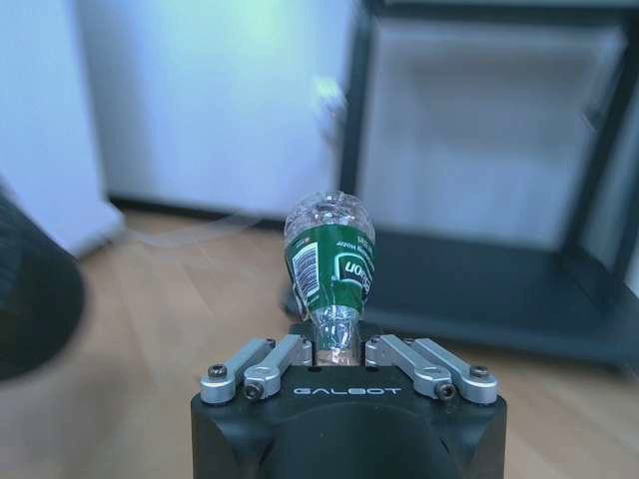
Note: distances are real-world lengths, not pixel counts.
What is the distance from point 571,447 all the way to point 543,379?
13.6 cm

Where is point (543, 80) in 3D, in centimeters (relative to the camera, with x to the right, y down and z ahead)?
(51.2, -36.7, 86.2)

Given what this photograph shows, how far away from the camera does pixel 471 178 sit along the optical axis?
0.982m

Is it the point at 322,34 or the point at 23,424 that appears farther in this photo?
the point at 322,34

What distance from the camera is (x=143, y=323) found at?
76.1 centimetres

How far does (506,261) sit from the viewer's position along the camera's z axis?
89.6cm

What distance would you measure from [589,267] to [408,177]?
46.5 centimetres

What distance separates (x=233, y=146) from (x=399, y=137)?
456 millimetres

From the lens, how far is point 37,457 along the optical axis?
19.75 inches

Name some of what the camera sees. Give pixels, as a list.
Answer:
- green-labelled plastic bottle (329, 262)

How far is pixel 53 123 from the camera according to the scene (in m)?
0.779

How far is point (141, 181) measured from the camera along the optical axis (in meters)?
1.207

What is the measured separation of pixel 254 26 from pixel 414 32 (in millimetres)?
387

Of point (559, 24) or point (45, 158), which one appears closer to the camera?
point (559, 24)

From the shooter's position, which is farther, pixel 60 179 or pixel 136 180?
pixel 136 180

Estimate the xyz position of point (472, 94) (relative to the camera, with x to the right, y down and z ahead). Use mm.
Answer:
(370, -352, 906)

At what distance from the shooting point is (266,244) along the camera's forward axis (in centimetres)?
110.9

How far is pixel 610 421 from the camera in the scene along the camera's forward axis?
0.613 meters
